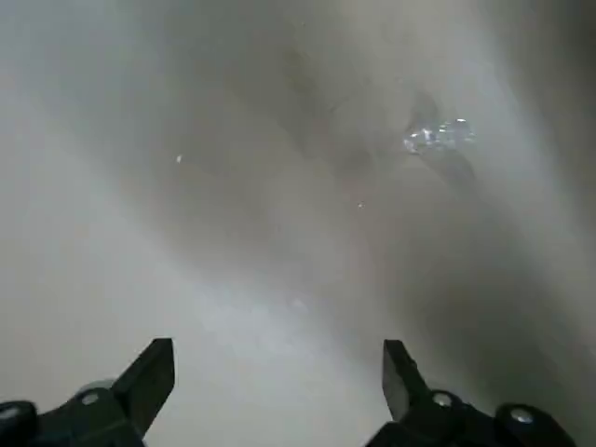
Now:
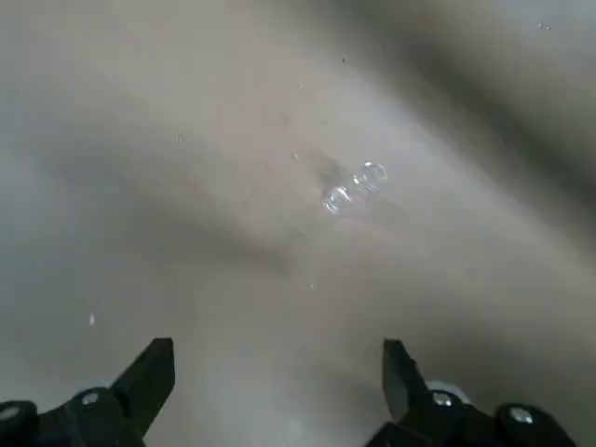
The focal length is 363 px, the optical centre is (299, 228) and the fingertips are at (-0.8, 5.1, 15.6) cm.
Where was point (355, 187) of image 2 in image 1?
[439, 135]
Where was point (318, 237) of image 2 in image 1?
[385, 167]
